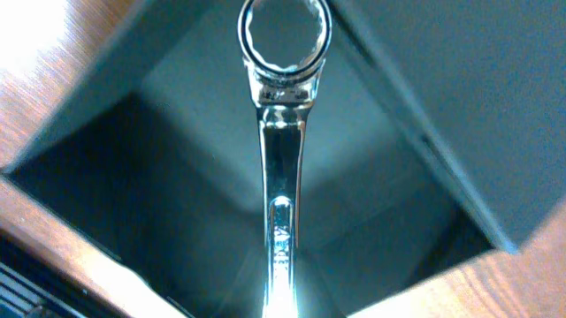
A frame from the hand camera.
Q1. Could you estimate how far the spot at pixel [97, 73] is from the camera? Answer in a sentence.
A1. From where the picture was taken, the spot at pixel [97, 73] is about 13.0 cm away.

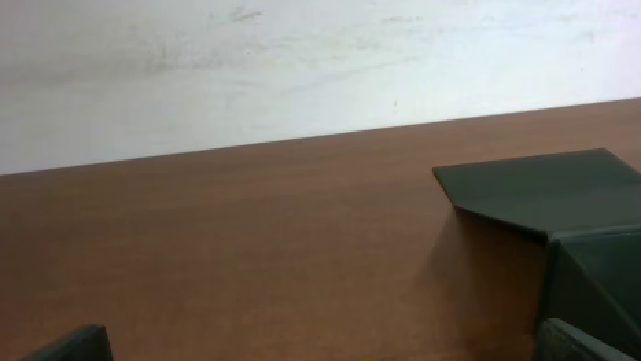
Q2. Could you estimate how far the spot at pixel [601, 173] is from the camera? Answer in a sentence.
A2. From where the picture was taken, the spot at pixel [601, 173] is about 47.5 cm away.

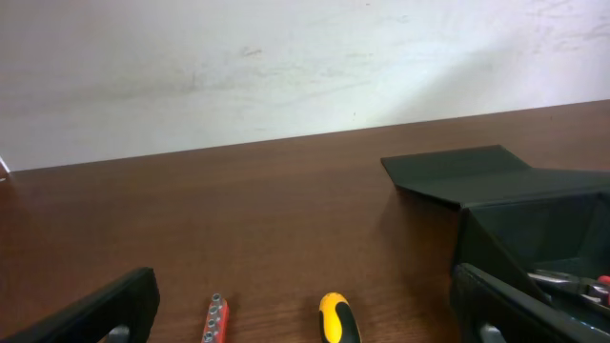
Q3. Could you estimate how far the spot at pixel [396, 321] is from the camera? Answer in a sentence.
A3. From where the picture was taken, the spot at pixel [396, 321] is about 26.7 cm away.

